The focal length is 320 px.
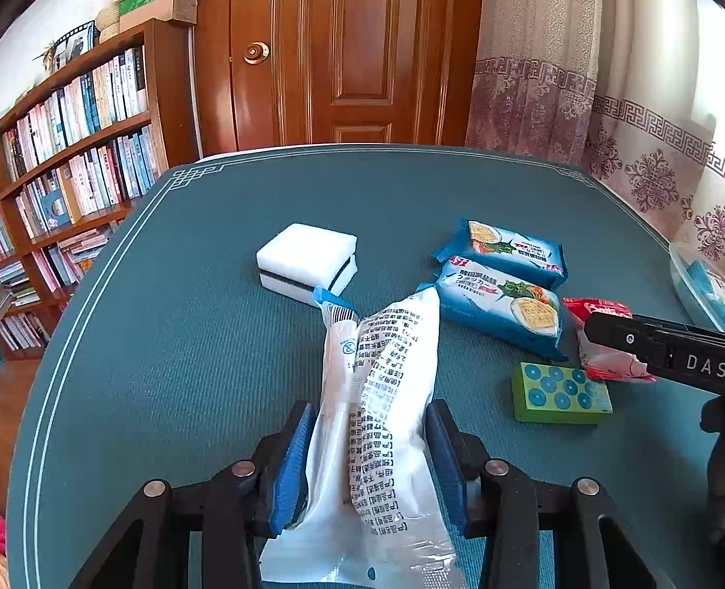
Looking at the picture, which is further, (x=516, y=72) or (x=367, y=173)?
(x=516, y=72)

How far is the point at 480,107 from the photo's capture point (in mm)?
718

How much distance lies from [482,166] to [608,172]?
13.55 inches

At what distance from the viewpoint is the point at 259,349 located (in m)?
0.171

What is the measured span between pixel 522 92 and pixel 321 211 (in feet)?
1.868

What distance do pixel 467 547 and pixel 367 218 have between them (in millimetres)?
257

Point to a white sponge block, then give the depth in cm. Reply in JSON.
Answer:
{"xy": [307, 260], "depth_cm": 18.6}

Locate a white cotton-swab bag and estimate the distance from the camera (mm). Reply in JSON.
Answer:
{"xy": [386, 401], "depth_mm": 101}

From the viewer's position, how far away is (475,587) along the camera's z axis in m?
0.079

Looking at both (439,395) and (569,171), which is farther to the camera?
(569,171)

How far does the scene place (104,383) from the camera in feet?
0.474

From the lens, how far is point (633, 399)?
0.141m

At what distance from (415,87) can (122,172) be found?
2.994ft

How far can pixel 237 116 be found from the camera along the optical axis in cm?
79.5

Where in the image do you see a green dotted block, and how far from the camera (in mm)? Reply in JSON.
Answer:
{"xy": [560, 394], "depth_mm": 134}

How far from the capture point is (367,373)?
10.9 centimetres

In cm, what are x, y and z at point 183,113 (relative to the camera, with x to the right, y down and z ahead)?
(-51.5, -53.6, 69.0)

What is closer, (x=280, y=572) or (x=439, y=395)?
(x=280, y=572)

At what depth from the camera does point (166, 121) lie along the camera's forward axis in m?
0.603

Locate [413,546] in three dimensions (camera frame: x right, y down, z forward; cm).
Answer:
(1.5, 7.3, 6.9)
